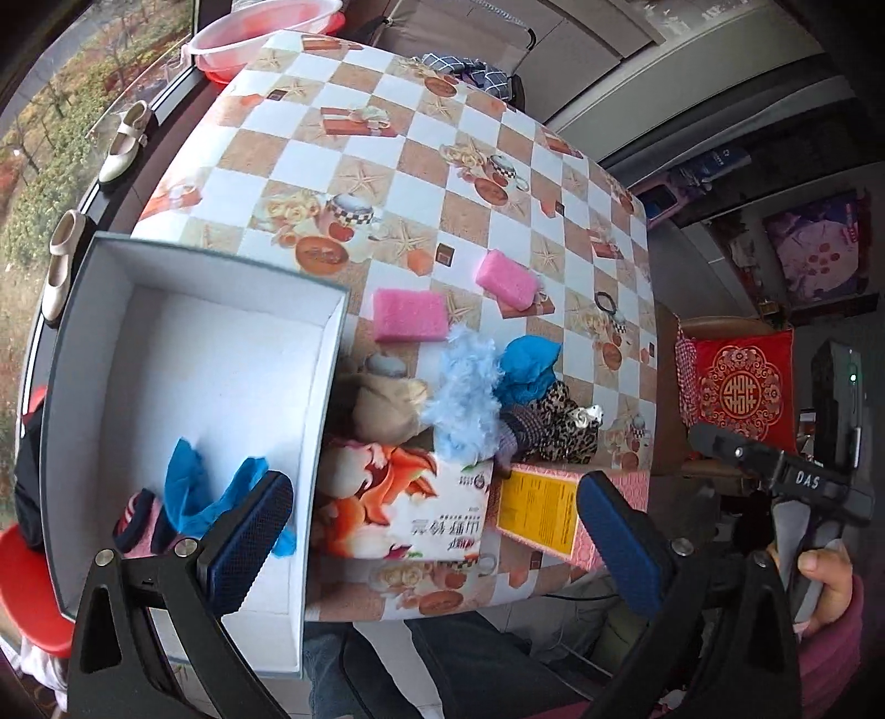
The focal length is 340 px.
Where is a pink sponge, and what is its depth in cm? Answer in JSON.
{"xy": [407, 316], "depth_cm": 30.6}
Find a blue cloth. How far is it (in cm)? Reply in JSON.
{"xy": [192, 510], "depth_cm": 19.9}
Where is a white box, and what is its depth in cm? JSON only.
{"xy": [216, 350], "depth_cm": 24.6}
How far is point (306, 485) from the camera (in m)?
0.197
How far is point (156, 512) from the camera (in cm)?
18.4
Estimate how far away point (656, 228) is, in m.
1.644
